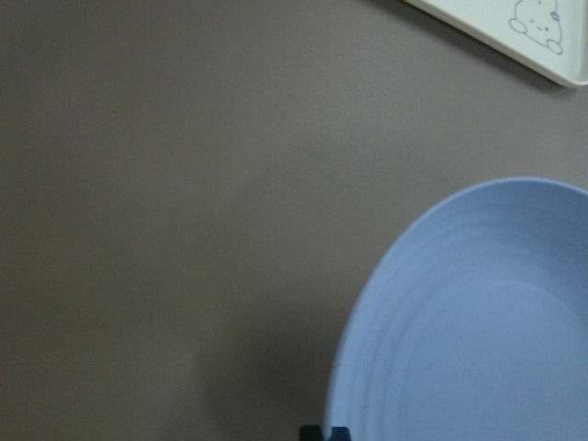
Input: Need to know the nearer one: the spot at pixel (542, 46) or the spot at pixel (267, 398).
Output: the spot at pixel (267, 398)
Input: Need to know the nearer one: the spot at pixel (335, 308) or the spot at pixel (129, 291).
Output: the spot at pixel (129, 291)
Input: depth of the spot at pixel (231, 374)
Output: roughly 9.1 in
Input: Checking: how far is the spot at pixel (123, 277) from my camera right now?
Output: roughly 8.8 in
